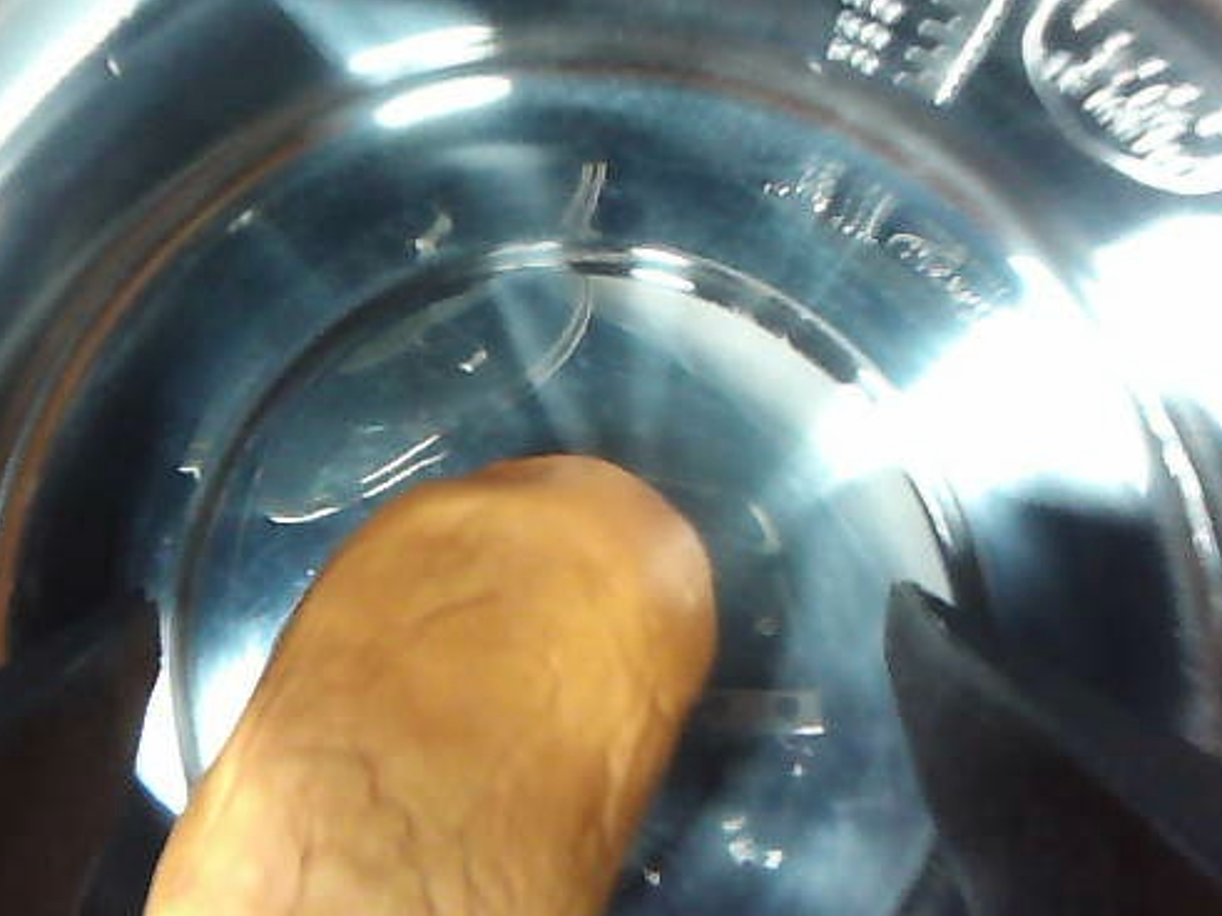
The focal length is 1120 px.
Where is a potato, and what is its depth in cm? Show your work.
Location: (434, 780)
Endpoints: (271, 662), (636, 822)
Apparent span = √((636 − 271)² + (822 − 662)²) = 399 px
Actual span ≈ 4.5 cm
Distance from the camera = focal length × actual span ÷ apparent span = 1120 × 4.5 ÷ 399 = 12.6 cm
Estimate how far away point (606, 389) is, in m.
0.20
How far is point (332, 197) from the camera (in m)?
0.19
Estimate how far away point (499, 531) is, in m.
0.13
